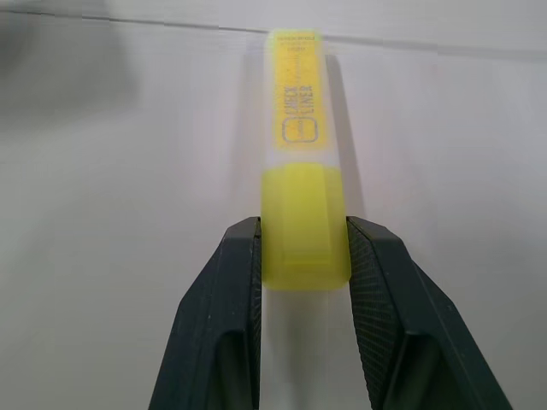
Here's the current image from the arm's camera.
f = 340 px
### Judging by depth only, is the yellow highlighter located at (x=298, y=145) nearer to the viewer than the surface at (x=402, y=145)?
yes

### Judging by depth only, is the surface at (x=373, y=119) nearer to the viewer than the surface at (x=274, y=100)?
no

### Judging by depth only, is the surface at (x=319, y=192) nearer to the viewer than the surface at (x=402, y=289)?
no

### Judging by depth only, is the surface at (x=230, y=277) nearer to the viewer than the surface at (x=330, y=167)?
yes

